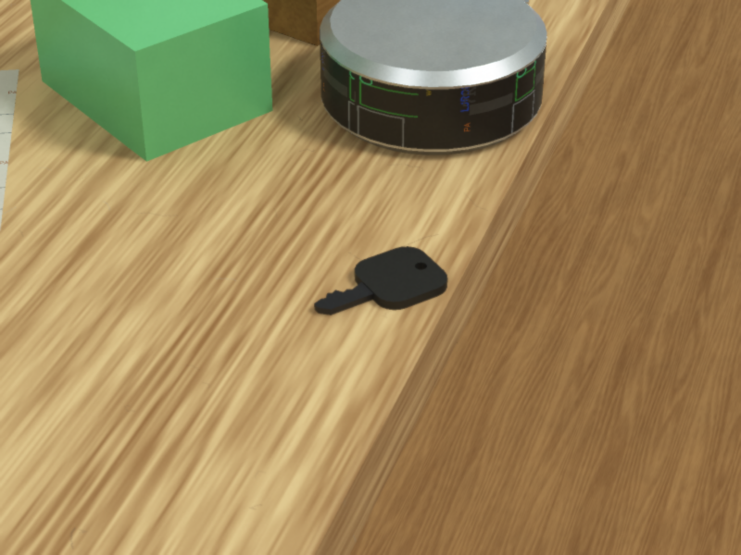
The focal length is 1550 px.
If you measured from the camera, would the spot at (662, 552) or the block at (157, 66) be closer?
the block at (157, 66)

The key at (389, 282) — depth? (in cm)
50.2 cm

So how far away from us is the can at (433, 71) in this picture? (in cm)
54.9 cm

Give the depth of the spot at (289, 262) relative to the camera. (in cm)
51.7 cm

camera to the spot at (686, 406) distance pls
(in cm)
179.8 cm

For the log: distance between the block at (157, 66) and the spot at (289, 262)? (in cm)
9.1 cm

